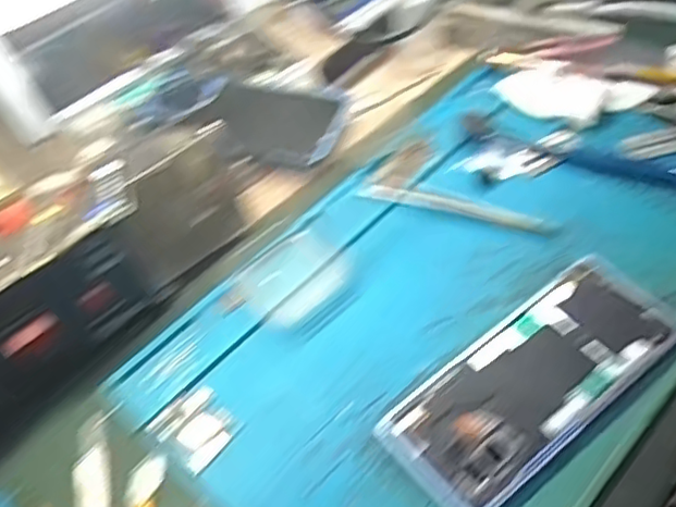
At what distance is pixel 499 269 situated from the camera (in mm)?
407

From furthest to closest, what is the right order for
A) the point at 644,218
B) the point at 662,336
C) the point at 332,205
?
the point at 332,205
the point at 644,218
the point at 662,336

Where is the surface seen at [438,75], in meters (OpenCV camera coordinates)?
(0.079, -0.140, 0.533)

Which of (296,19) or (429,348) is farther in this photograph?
(296,19)

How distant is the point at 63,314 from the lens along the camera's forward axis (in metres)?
0.382

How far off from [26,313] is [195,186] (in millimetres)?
118

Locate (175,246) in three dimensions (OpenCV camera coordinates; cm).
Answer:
(-9.7, -0.4, 42.4)

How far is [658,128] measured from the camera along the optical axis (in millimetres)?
446

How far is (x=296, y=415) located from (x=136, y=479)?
0.088m

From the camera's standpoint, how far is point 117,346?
41.3cm

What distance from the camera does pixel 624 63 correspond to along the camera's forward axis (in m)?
0.489

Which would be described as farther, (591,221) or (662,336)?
(591,221)

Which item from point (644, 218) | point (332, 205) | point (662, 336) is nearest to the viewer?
point (662, 336)

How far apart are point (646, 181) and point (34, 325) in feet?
1.215

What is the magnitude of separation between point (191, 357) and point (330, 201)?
0.138m

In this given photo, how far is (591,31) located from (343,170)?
232mm

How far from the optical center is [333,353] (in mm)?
390

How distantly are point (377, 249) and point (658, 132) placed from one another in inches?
8.24

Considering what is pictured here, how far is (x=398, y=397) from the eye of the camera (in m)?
0.366

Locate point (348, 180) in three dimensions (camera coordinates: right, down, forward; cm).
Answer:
(0.8, -5.0, 46.8)

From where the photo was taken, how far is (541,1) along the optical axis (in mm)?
518

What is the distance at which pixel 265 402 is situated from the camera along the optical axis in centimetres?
37.7

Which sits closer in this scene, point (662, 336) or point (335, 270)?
point (662, 336)
